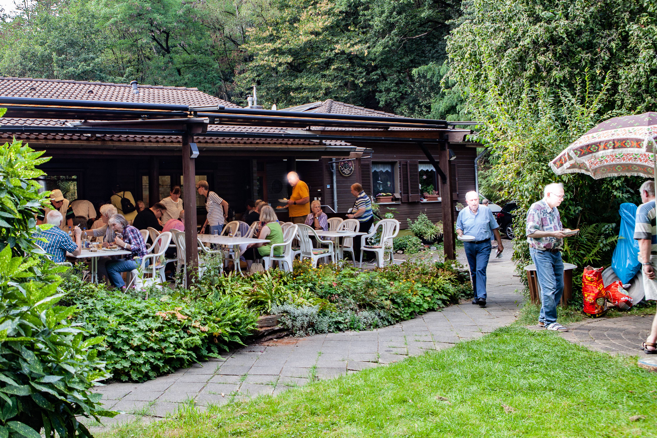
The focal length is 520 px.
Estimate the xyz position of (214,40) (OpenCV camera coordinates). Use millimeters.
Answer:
(-6520, -10235, 29734)

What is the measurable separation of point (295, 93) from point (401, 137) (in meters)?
18.9

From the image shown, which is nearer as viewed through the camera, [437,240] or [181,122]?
[181,122]

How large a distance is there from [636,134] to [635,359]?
2.33 metres

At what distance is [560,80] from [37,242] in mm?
7374

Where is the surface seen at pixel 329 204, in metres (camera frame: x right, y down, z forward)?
(0.02, -0.41, 15.20)

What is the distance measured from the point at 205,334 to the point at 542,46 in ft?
22.5

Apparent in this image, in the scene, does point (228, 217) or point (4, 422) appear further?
point (228, 217)

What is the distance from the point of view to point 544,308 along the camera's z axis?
5562 mm

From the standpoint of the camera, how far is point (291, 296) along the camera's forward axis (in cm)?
589

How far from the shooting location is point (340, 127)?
9.06 metres

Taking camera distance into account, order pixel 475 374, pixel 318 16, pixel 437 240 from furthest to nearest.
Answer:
1. pixel 318 16
2. pixel 437 240
3. pixel 475 374

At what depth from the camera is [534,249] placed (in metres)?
5.59

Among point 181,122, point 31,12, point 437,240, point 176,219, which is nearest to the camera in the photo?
point 181,122

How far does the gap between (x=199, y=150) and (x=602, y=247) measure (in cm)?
855

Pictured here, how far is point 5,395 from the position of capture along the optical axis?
1.70m

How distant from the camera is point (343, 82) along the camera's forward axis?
2639cm

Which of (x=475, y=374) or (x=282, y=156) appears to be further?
(x=282, y=156)

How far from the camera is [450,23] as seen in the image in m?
23.2

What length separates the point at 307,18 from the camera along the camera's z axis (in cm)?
2483

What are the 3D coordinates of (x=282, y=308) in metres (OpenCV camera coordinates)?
(-0.49, 0.96, 5.60)

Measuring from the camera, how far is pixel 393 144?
55.7 feet

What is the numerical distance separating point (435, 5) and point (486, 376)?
23918mm
